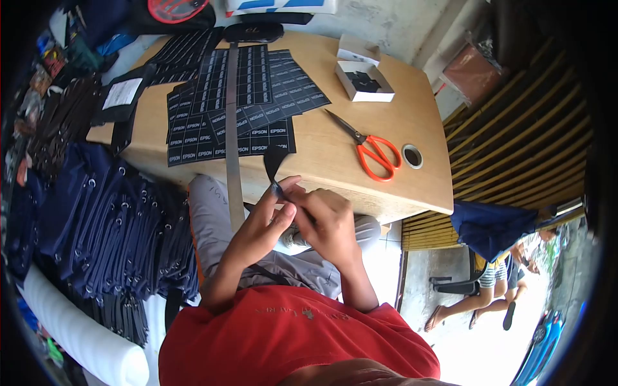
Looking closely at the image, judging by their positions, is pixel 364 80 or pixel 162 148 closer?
pixel 162 148

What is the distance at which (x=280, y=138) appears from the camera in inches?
16.06

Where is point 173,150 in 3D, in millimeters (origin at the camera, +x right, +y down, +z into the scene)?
(-285, -102, 380)

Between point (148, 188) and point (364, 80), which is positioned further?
point (148, 188)

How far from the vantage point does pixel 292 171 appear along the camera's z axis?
384 mm

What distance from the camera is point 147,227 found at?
614 millimetres

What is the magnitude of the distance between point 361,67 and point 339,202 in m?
0.472

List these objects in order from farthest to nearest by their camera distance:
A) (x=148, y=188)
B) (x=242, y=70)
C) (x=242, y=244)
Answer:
(x=148, y=188) → (x=242, y=70) → (x=242, y=244)

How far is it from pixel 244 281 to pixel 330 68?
0.626m

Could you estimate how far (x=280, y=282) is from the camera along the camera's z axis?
493mm

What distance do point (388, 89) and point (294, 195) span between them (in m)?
0.480

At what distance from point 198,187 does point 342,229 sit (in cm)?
51.3

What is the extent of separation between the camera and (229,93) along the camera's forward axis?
0.428 meters

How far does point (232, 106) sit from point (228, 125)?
5.8 cm

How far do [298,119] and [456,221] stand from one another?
27.56 inches

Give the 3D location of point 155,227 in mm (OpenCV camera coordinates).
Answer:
(-581, 133, 645)

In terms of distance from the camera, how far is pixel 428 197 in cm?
40.1

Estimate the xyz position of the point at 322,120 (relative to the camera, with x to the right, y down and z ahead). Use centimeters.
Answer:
(5.6, -17.0, 42.7)

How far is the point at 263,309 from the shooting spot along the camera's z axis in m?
0.265

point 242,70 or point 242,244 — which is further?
point 242,70

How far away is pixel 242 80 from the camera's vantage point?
444 mm

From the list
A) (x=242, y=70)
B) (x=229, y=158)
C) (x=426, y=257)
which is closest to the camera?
(x=229, y=158)

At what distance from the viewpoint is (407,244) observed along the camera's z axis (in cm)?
106.9
